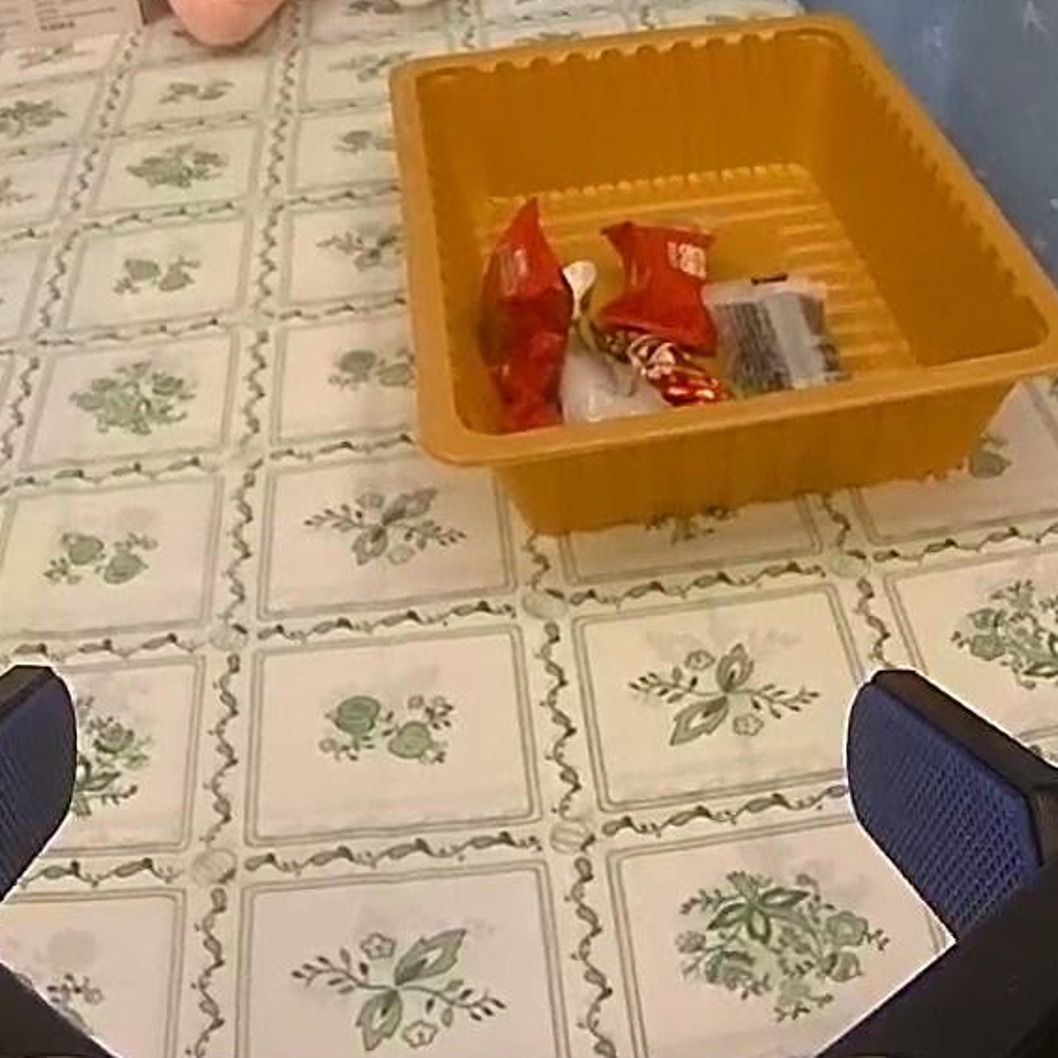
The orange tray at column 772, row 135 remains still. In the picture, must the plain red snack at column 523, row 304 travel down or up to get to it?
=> up
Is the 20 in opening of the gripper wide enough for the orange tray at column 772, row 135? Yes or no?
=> yes
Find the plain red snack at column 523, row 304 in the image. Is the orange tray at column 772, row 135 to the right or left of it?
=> right
